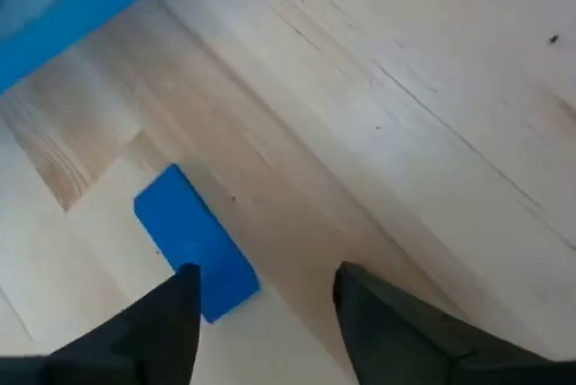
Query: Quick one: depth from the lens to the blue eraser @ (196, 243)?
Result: ~11.9 centimeters
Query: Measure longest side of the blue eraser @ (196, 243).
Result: ~4.9 centimeters
